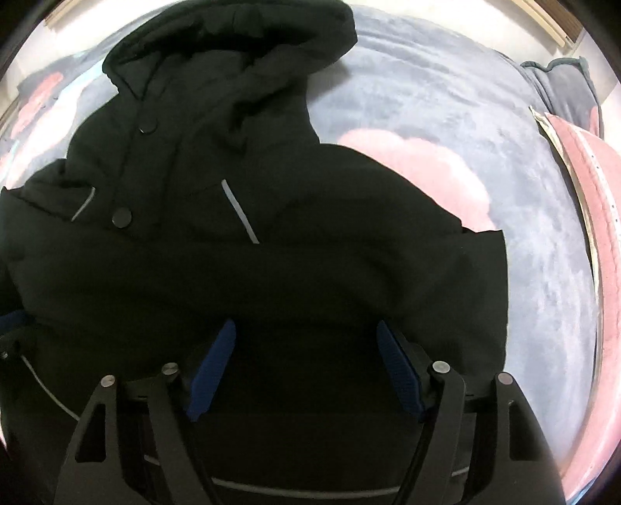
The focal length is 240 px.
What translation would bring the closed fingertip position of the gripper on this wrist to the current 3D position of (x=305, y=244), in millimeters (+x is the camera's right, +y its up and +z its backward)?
(-4, 44, -1)

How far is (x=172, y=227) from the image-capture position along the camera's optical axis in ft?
0.415

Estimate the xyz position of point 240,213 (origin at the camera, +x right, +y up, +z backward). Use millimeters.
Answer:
(-41, 26, -132)

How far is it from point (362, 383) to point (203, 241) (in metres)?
0.115

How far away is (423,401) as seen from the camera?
6.2cm

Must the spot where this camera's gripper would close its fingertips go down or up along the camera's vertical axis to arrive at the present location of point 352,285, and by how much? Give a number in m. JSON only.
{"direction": "up", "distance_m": 0.022}

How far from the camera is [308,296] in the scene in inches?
4.68

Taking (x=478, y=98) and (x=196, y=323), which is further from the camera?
(x=478, y=98)

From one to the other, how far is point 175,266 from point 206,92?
0.412 ft

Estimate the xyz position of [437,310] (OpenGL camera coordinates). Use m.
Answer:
(0.072, -0.030, -0.119)

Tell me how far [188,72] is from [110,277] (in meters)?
0.171

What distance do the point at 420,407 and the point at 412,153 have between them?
168 mm

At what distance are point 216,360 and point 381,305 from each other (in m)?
0.085

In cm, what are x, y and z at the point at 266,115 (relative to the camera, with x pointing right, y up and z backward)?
(-3.0, 9.8, -14.0)

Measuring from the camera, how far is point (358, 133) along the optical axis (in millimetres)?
162

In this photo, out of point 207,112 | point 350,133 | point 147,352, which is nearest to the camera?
point 147,352

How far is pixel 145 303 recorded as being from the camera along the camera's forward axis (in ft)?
0.363

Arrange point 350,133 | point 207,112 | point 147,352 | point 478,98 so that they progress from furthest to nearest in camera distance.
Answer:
1. point 478,98
2. point 350,133
3. point 207,112
4. point 147,352

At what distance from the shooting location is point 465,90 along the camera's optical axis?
0.673ft

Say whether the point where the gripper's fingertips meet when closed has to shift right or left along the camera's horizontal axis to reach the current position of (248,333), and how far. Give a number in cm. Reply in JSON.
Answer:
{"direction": "left", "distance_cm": 3.3}

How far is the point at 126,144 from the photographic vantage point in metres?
0.114

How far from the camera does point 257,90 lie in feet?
0.445

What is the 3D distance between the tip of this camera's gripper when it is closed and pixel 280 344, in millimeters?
23

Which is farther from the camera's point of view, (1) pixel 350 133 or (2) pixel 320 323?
(1) pixel 350 133

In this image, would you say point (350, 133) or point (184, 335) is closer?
point (184, 335)

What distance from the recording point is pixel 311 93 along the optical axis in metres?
0.173

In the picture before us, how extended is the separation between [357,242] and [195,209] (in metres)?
0.096
